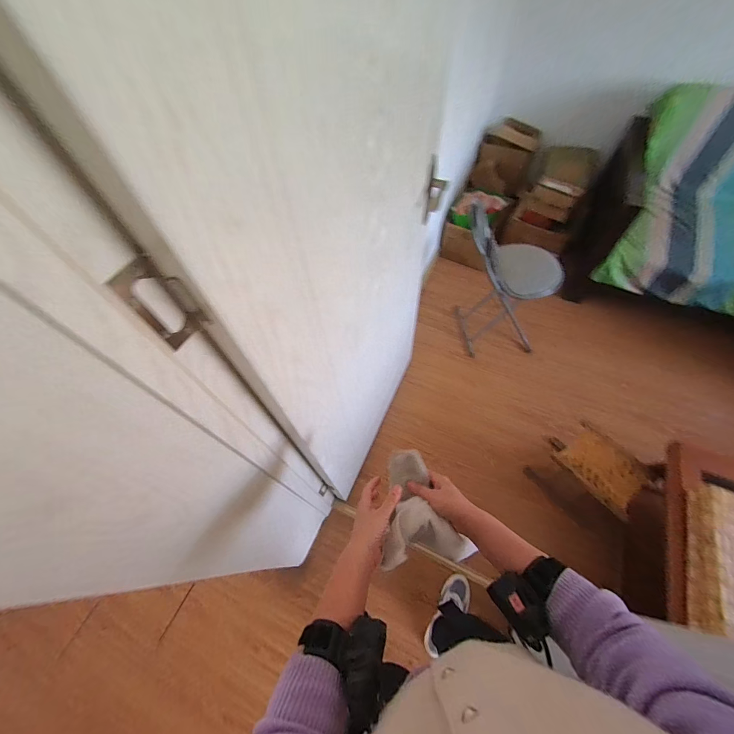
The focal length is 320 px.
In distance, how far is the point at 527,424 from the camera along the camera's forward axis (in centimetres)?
166.2

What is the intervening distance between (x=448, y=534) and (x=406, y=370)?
135.1 centimetres

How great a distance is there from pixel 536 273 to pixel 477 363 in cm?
60.4

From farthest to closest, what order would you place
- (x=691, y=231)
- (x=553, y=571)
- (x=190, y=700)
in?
(x=691, y=231) > (x=190, y=700) > (x=553, y=571)

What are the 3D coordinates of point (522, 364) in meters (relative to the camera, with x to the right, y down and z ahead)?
(0.988, -0.020, 2.011)

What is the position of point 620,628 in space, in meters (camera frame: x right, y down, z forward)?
(0.276, 0.285, 0.344)

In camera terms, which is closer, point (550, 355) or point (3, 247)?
point (3, 247)

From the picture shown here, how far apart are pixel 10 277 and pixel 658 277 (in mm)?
2454

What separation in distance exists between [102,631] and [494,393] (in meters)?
2.180

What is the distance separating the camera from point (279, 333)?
44.7cm

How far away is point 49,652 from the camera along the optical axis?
141.7cm

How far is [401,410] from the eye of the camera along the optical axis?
1796 mm

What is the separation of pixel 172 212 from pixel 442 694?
0.482 metres

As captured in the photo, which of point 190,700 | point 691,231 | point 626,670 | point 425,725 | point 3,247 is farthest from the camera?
point 691,231

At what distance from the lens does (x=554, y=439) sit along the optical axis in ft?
5.292

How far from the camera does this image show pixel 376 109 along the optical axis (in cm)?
49.0

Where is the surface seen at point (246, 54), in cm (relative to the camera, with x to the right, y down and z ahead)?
(-9.7, -25.2, 25.9)

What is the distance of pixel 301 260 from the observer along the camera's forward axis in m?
0.434

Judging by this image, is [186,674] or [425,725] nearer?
[425,725]

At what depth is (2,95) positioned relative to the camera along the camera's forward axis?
0.180m

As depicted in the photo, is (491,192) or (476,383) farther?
(491,192)

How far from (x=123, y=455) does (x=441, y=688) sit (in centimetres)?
40.1

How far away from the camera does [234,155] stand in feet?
0.915
